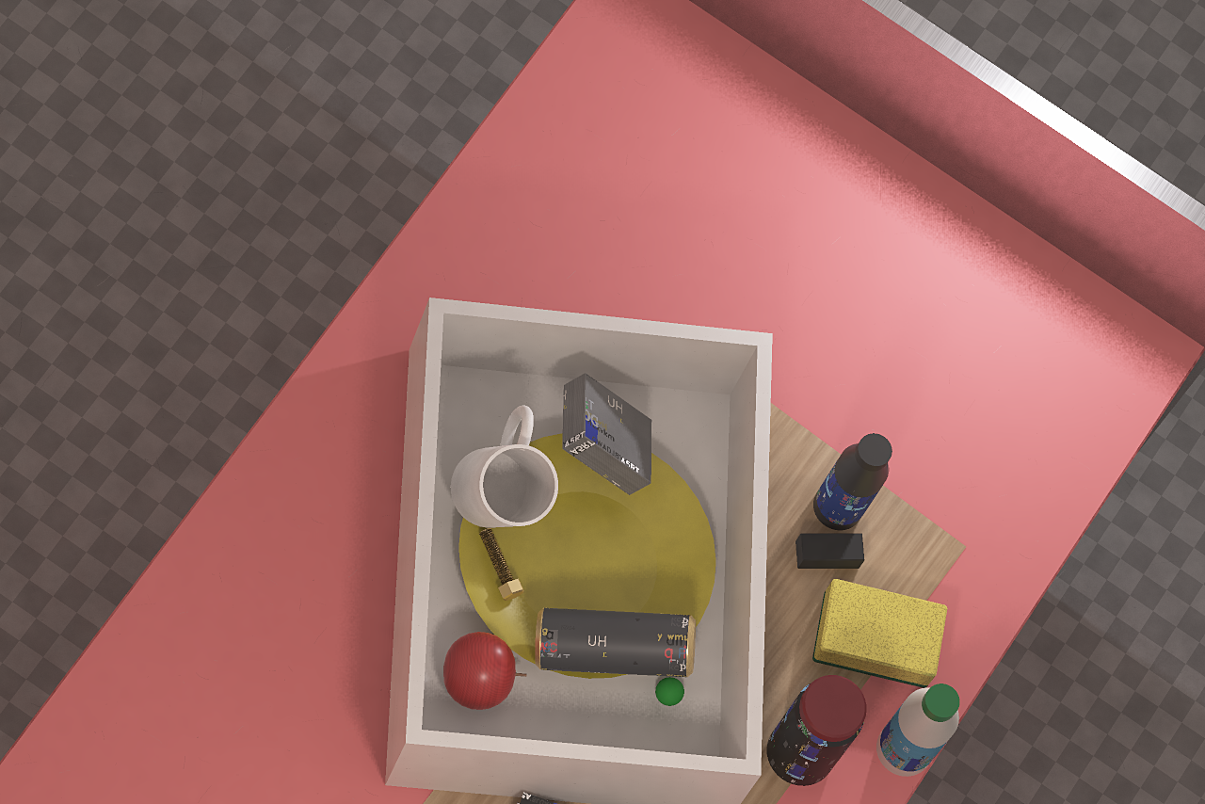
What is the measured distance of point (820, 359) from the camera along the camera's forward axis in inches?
175.95

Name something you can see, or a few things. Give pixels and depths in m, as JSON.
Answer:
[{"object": "bottle", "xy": [919, 730], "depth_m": 4.245}, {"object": "box", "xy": [606, 434], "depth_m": 4.305}]

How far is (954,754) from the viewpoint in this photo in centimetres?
508.2

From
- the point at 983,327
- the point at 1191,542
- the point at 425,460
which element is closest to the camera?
the point at 425,460

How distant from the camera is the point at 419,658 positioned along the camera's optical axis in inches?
164.17

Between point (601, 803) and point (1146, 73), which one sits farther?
point (1146, 73)

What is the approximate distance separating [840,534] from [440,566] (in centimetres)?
35.4

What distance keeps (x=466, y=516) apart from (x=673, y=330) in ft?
0.785

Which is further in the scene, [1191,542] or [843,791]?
[1191,542]

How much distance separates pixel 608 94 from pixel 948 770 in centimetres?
91.8

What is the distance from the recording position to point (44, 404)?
16.541 feet

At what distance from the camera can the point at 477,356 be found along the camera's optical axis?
4375 millimetres

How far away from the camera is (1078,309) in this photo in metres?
4.533

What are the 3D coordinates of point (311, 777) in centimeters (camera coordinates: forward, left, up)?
(424.3, 24.7, -31.7)

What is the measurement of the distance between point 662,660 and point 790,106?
0.590m

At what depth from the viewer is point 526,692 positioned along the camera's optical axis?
430.1 centimetres

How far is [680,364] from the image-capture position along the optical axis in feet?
14.356

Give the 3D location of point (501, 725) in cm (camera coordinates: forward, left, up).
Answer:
(428.6, 8.6, -27.6)
